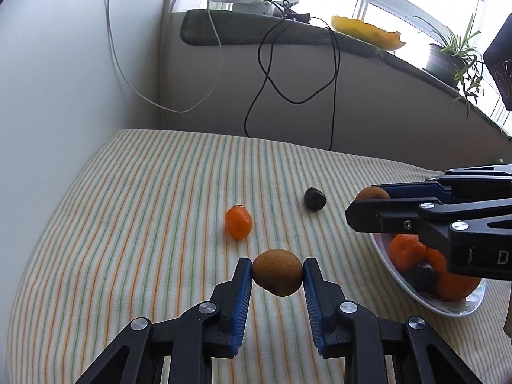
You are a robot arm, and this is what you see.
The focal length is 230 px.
Query: If this photo were flipped horizontally, which side would the potted plant be on, left or right?
Result: left
Query: If I stand where the camera is, which way do I move my hand to go from the small orange fruit at (x=237, y=219) to the potted plant, left or right?
Result: right
Query: Pulled directly away from the camera, would the potted plant lead the way ahead of the small orange fruit at (x=237, y=219)?
Result: yes
Query: Viewed in portrait after a clockwise quarter-turn, does the yellow dish at (x=355, y=28) lie toward the top or bottom?
Result: bottom
Query: If this photo were flipped upside down, would the potted plant appear below the small orange fruit at (x=237, y=219)?
Result: yes
Query: If someone said the potted plant is farther from the camera than the small orange fruit at (x=237, y=219), would they be wrong or right?
Result: right
